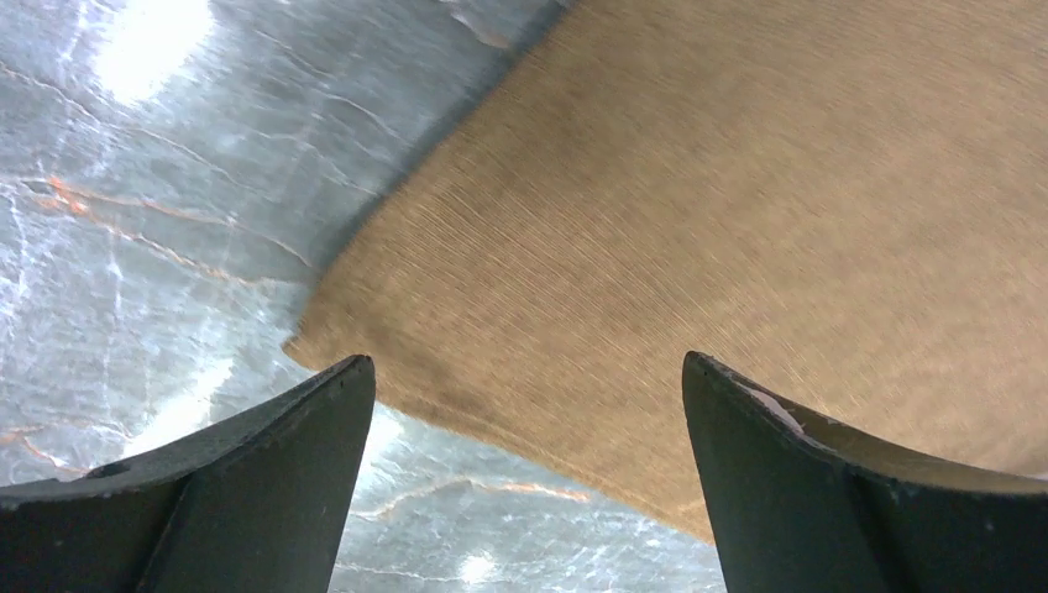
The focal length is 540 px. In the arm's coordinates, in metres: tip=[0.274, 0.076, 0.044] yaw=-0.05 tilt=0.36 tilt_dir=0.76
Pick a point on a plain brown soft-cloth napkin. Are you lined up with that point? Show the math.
Plain brown soft-cloth napkin: at (740, 179)
Where the gripper would land: (500, 295)
Error right in the picture ≈ 0.079 m
Error up in the picture ≈ 0.033 m
Picture right, in the arm's axes = (cos(yaw), sin(yaw)) = (cos(-0.05), sin(-0.05)) = (0.999, -0.050)
Picture up, in the arm's axes = (-sin(yaw), cos(yaw)) = (0.050, 0.999)
Move = error right * picture right + error up * picture up = 0.079 * (0.999, -0.050) + 0.033 * (0.050, 0.999) = (0.081, 0.029) m
New position = tip + move = (0.274, 0.076) + (0.081, 0.029) = (0.355, 0.105) m
Length of the move = sqrt(0.081^2 + 0.029^2) = 0.086 m
Lined up (within 0.02 m)? 0.086 >= 0.02, so no
